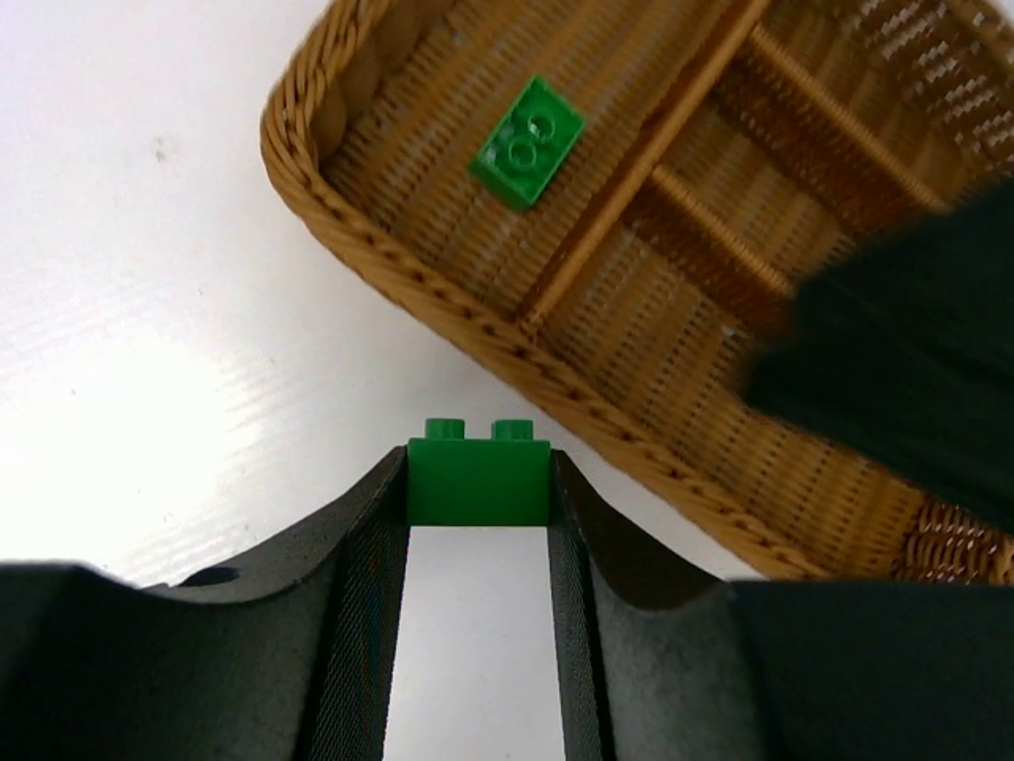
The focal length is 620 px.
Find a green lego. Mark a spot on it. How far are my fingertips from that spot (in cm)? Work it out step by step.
Where the fingertips would meet: pixel (480, 458), depth ~ 14.9 cm
Green lego: pixel (533, 138), depth ~ 26.8 cm
Forward = object depth - fingertip depth = 26.8 - 14.9 = 11.9 cm
Right of the fingertips ~ 1.8 cm
Down from the fingertips ~ -12.4 cm
Total distance = sqrt(forward**2 + right**2 + down**2) = sqrt(11.9**2 + 1.8**2 + (-12.4)**2) = 17.3 cm
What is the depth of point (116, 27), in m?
0.250
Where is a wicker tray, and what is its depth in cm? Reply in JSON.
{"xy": [762, 133], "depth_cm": 31.5}
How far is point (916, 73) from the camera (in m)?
0.337
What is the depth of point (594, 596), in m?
0.071
